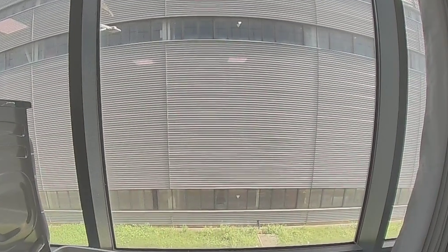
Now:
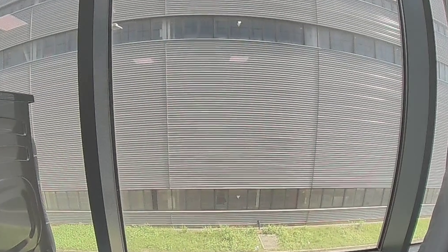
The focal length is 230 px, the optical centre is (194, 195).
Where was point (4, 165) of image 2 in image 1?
[5, 162]
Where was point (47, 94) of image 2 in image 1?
[49, 96]
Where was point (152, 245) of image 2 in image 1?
[138, 235]
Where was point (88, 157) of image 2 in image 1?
[78, 155]
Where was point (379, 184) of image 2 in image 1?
[353, 180]
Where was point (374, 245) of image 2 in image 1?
[351, 239]
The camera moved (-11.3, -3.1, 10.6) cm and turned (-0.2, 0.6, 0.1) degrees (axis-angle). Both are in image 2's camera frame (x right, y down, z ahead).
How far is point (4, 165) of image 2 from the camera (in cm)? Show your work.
In image 1: (5, 162)
Lens distortion: too large to triangulate
Depth ~ 53.9 cm
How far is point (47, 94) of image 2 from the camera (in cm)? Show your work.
In image 1: (49, 96)
Lens distortion: too large to triangulate
Depth ~ 86.9 cm
